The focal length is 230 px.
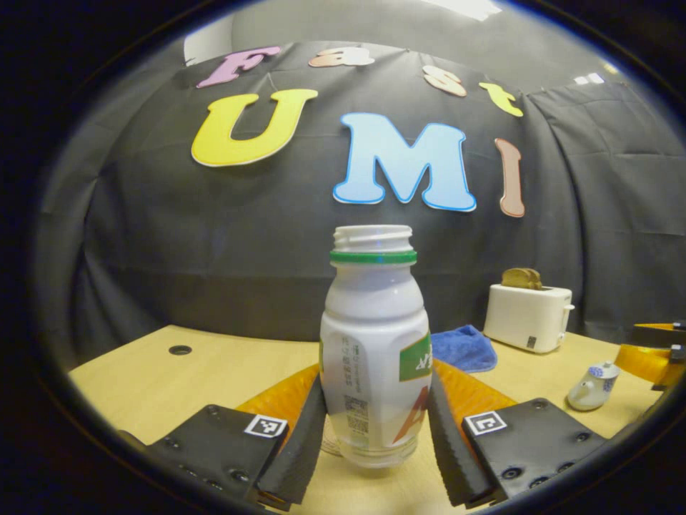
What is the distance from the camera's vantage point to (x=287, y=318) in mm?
500

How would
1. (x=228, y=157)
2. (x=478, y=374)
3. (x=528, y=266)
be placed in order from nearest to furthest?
(x=478, y=374), (x=228, y=157), (x=528, y=266)

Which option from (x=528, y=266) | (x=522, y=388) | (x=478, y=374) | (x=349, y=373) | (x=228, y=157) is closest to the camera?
(x=349, y=373)

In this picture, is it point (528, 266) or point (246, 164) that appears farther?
point (528, 266)

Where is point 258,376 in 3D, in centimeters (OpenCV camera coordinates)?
(-15.6, 23.3, 33.2)

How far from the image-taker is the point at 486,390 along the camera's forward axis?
0.248 ft

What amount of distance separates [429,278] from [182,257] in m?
0.62

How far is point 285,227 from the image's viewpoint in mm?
492

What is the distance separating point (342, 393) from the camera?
89mm

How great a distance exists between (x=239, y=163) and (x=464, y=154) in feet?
2.05

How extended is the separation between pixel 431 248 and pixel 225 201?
516mm

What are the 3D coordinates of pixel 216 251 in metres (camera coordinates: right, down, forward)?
(-0.298, -0.017, 0.476)

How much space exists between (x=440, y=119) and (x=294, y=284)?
69.1 centimetres

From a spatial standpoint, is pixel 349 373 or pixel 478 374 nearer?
pixel 349 373

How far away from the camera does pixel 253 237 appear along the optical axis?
484mm

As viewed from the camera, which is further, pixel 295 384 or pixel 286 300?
pixel 286 300

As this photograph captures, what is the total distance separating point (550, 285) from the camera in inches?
23.18

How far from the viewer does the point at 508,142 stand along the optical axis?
57.9 cm

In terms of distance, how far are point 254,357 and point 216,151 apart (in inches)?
22.18

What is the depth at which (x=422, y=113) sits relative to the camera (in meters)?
0.54

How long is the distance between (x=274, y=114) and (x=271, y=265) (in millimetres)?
454

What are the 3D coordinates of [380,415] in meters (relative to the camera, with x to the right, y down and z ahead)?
(0.015, 0.083, 0.081)

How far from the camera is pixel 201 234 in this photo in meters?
0.47
